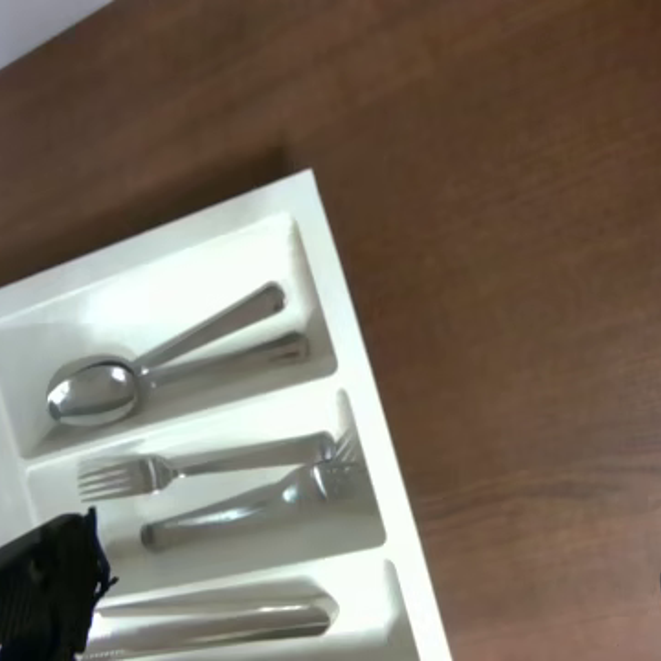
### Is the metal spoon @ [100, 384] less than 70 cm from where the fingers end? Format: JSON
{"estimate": true}

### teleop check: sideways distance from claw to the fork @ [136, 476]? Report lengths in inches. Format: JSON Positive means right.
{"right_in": -6.9}

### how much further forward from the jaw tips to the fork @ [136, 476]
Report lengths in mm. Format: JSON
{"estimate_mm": 269}

